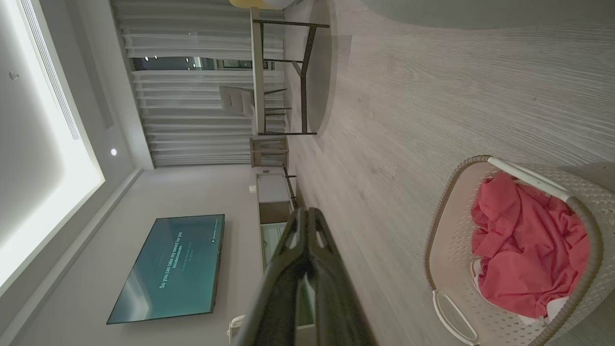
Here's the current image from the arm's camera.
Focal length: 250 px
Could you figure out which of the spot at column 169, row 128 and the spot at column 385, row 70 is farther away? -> the spot at column 169, row 128
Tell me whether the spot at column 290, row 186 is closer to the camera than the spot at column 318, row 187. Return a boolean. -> false
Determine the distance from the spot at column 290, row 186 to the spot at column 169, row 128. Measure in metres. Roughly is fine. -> 2.3 m
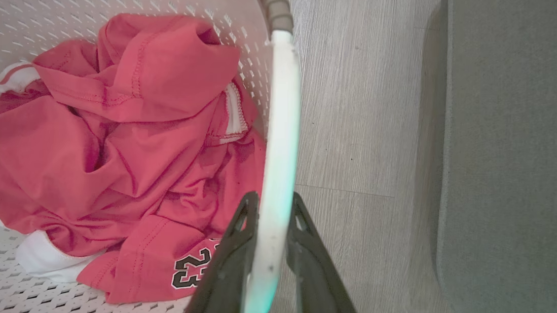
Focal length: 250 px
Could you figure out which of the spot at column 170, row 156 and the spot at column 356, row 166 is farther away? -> the spot at column 356, row 166
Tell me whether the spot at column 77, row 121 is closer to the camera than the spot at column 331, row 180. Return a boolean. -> true
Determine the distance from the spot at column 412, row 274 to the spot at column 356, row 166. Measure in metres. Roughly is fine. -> 0.2 m
